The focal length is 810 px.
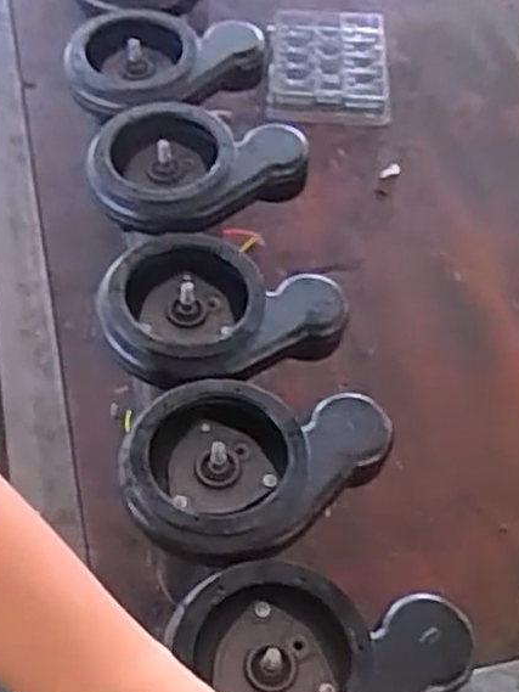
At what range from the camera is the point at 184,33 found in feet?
2.377

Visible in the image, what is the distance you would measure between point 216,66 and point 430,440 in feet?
1.227

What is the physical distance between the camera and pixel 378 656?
423mm

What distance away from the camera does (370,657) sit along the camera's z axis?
419 millimetres

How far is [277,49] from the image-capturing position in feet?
3.343

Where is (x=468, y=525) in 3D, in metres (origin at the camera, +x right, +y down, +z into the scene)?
(0.178, 0.154, 0.675)

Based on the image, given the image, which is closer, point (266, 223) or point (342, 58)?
point (266, 223)

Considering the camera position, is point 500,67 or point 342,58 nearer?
point 342,58

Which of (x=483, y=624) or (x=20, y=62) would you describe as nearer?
(x=483, y=624)

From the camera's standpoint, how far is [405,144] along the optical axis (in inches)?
37.23

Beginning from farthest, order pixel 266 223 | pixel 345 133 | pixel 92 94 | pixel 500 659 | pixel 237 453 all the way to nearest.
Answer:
pixel 345 133 → pixel 266 223 → pixel 92 94 → pixel 500 659 → pixel 237 453

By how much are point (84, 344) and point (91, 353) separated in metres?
0.012

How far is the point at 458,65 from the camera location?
3.236 ft

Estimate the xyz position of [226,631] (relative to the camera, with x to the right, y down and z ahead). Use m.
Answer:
(-0.018, 0.159, 0.431)

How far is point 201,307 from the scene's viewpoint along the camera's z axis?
580 millimetres

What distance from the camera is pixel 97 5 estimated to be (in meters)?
0.775

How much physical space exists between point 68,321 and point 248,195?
0.233 meters

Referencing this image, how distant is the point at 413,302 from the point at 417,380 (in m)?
0.093

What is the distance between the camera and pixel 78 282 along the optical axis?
0.790 meters

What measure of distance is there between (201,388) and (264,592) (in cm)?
14.0

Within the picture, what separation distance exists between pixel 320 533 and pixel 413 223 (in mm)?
368

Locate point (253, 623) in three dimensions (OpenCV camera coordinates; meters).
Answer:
(-0.003, 0.158, 0.441)

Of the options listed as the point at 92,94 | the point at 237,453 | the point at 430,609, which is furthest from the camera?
the point at 92,94
